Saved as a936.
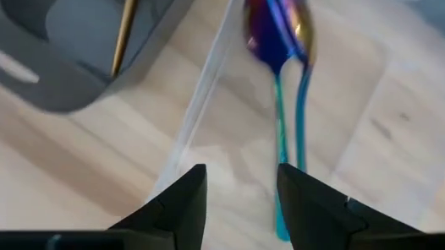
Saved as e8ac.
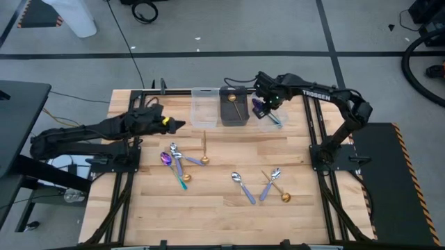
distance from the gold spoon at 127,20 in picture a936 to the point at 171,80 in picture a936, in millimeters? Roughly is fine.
56 mm
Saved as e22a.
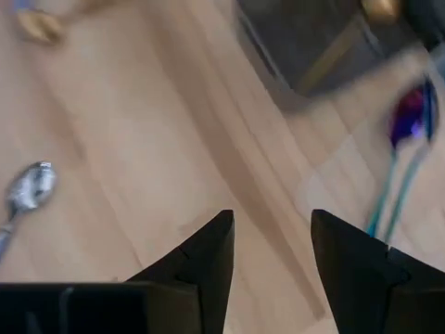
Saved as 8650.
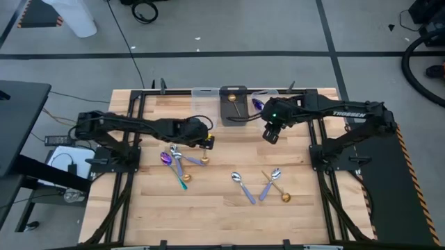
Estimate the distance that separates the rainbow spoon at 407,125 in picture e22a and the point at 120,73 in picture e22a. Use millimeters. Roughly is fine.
308 mm
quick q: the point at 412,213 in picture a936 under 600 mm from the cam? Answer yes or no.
yes
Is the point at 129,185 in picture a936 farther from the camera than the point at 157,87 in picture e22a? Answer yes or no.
no
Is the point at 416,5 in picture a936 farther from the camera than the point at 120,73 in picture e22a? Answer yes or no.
no
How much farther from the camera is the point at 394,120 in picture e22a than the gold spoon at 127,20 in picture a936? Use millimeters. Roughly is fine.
97 mm
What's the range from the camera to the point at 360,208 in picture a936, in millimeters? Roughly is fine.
69 mm
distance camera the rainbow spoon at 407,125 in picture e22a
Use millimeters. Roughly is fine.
292 mm
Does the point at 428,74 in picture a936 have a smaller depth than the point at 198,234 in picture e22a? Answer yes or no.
no
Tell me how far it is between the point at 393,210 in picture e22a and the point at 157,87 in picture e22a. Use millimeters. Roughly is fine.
291 mm
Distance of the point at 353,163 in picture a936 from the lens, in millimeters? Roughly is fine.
231 mm
